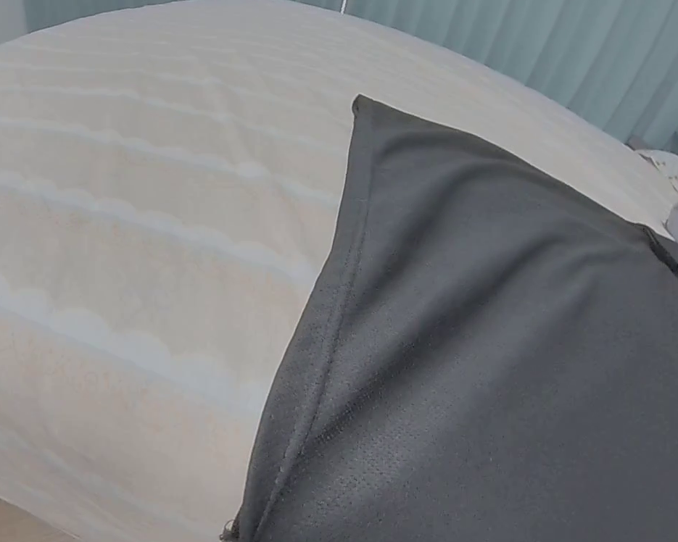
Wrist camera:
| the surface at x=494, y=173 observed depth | 33 centimetres |
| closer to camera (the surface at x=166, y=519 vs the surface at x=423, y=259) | the surface at x=166, y=519 |
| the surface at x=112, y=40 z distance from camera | 45 centimetres |
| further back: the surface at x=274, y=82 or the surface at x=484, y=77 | the surface at x=484, y=77 |
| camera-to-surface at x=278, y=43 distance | 56 centimetres |
